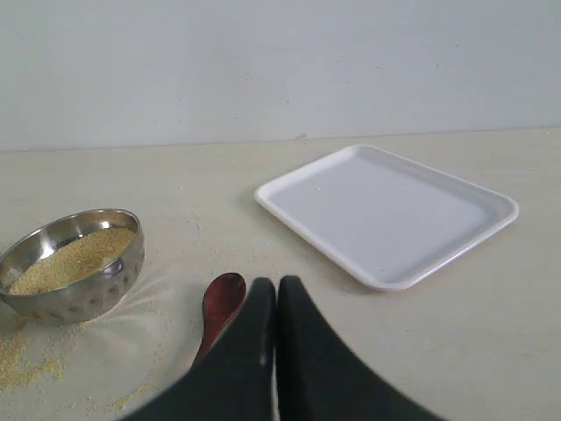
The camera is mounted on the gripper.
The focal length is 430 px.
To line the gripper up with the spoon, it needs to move 4.7 cm to the left.
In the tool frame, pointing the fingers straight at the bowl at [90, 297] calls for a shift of 16.2 cm to the left and 14.9 cm down.
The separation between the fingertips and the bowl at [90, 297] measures 31.6 cm.
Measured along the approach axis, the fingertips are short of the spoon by 24.5 cm.
